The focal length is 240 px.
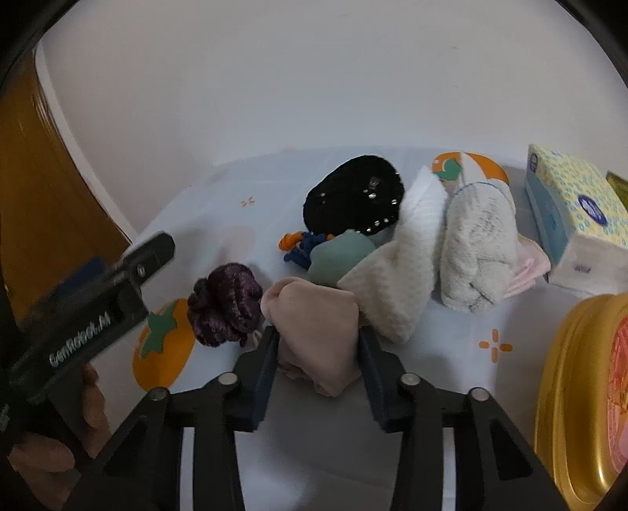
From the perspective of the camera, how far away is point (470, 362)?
0.080 metres

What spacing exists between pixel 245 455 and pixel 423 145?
0.272 metres

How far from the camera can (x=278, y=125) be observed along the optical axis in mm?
244

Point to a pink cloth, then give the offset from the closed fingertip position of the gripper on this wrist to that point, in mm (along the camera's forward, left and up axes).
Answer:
[318,326], offset (-35, 0, 14)

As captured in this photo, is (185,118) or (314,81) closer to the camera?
(314,81)

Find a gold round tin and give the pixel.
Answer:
(585, 393)

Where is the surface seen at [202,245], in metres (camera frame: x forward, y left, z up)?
(0.184, 0.094, 0.020)

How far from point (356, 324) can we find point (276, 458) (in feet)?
0.217

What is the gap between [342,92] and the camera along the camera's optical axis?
0.186m

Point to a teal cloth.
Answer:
[340, 256]

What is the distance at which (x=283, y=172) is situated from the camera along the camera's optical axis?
0.236 meters

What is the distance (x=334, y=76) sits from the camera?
0.574ft

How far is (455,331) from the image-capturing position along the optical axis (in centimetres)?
9.2

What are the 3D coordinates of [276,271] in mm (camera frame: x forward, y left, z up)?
(144, 24, -1)

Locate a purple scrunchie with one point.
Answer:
(226, 309)

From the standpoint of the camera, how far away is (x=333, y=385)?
0.089 m

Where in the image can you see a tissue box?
(569,212)

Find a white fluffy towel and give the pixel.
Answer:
(477, 252)

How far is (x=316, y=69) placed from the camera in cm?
17.3

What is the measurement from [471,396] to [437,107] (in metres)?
0.221

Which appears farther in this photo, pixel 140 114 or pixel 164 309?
pixel 140 114

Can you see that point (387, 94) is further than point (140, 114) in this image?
No

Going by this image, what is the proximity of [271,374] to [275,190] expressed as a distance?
0.562 feet
